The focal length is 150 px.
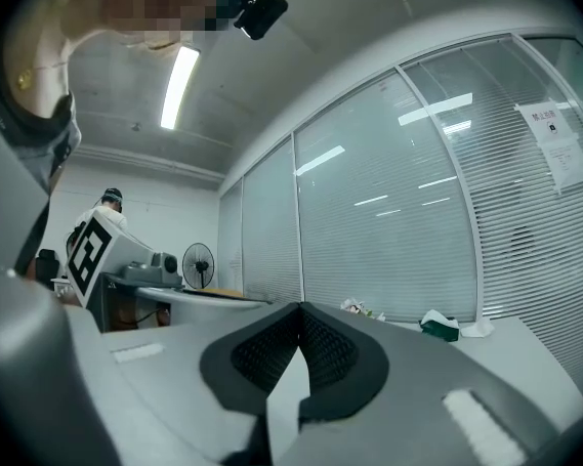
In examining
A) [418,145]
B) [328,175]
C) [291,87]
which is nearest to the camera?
[418,145]

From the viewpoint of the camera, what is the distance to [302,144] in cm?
127.3

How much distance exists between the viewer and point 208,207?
2.865 m

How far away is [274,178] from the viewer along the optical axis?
1.551 meters

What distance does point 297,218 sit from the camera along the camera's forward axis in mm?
1242

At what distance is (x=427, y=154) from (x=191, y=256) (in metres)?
3.153

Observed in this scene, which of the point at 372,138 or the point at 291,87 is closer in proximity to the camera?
the point at 372,138

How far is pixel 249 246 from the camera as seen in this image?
1827mm

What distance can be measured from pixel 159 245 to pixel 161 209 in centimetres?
65.6

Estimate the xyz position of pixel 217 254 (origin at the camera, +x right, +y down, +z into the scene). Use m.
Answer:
(-1.379, 0.408, 2.756)

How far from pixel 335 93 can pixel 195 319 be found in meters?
1.610

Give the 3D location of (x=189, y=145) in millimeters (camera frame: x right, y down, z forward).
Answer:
(-2068, -1704, 2532)

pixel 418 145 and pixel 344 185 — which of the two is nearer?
pixel 418 145

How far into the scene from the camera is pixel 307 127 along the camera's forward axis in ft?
4.064

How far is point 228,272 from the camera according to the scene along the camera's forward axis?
7.503ft

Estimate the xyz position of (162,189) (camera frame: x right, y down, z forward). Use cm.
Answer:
(-247.8, -79.0, 243.6)

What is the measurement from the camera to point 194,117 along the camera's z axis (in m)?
2.124

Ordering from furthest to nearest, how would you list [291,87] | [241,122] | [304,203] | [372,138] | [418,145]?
[241,122], [291,87], [304,203], [372,138], [418,145]

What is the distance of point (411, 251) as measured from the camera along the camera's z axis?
0.643 meters

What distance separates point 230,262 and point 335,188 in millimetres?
1920

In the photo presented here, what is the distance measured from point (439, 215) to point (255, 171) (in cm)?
189.9

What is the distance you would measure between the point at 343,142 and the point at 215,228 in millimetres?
2686

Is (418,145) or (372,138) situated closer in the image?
(418,145)
